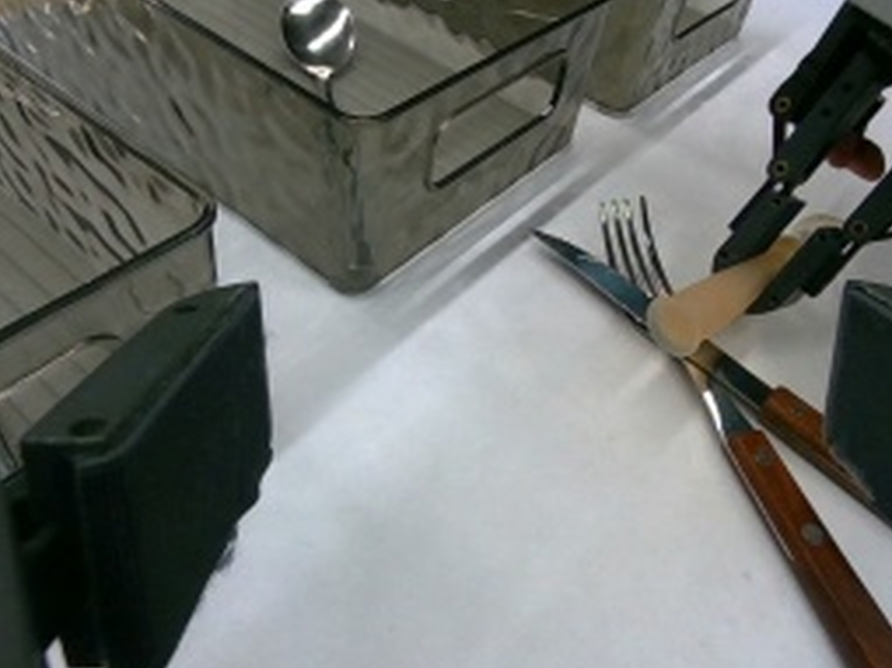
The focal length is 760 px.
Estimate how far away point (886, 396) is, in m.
0.083
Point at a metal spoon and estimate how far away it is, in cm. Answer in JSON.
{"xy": [316, 19], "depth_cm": 36.1}
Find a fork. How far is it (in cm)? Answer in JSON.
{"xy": [872, 648], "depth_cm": 19.8}
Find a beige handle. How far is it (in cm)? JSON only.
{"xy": [694, 313], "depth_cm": 25.2}
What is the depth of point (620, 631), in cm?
20.3
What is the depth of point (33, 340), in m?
0.158
